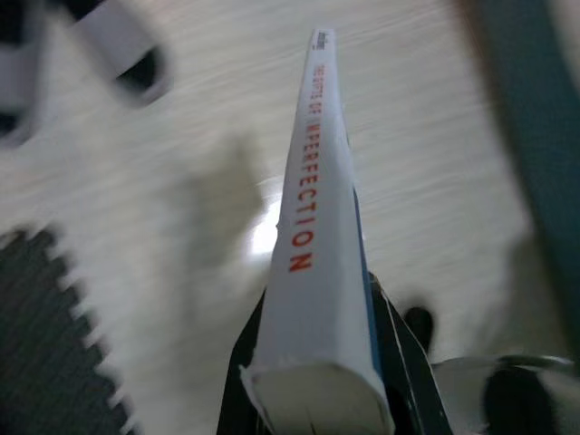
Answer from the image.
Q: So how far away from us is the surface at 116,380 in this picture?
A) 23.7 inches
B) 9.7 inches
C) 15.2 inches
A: A
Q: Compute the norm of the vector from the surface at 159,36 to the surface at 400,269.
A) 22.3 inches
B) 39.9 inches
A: A
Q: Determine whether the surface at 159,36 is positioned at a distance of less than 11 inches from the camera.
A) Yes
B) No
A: B
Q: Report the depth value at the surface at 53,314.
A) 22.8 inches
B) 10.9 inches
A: A
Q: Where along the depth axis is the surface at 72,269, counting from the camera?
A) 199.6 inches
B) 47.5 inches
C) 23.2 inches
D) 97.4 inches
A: C
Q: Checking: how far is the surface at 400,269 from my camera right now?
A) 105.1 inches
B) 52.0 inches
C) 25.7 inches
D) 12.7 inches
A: C
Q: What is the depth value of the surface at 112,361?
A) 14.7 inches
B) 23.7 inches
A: B
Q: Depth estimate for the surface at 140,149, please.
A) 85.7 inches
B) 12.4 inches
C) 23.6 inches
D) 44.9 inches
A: C
